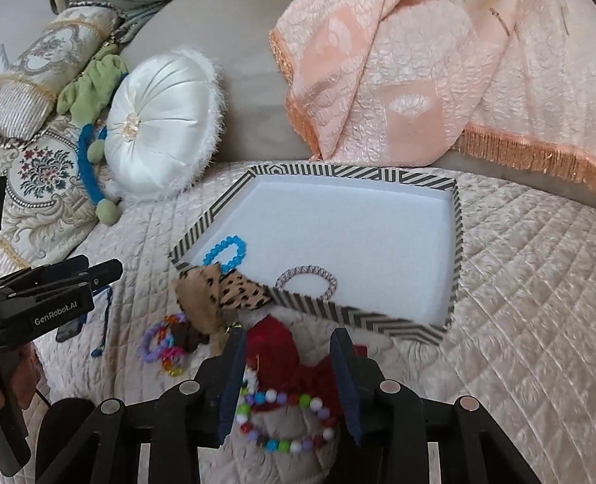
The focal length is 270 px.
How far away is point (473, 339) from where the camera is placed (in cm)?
19.9

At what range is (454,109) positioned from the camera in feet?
1.063

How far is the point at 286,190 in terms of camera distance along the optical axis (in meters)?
0.439

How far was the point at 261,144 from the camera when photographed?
0.600m

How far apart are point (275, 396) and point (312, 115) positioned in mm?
456

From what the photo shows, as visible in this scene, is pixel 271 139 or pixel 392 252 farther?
pixel 271 139

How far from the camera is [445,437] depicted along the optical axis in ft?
0.191

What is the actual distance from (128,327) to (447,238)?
16.54 inches

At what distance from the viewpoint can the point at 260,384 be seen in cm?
19.7

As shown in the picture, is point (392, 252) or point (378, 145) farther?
point (378, 145)

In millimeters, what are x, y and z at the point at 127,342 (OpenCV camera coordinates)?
(-214, 123, 275)

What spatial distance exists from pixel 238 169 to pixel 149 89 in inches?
11.27

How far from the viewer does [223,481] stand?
0.483 ft

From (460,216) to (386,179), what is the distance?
0.132 m

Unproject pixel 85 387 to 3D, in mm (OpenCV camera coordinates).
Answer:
(-285, 188, 239)

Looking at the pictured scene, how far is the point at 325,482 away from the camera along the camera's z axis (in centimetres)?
12.8

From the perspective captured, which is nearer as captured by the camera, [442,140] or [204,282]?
[204,282]

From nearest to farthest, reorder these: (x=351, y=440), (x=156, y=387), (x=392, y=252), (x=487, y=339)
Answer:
(x=351, y=440), (x=487, y=339), (x=156, y=387), (x=392, y=252)

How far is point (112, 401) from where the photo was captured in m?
0.058

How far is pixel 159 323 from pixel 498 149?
54.8 cm

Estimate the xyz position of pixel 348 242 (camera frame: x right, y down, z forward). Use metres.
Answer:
(0.060, 0.000, 0.320)

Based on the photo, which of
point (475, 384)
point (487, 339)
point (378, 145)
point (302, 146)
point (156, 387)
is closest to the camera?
point (475, 384)

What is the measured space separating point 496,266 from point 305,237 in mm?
240
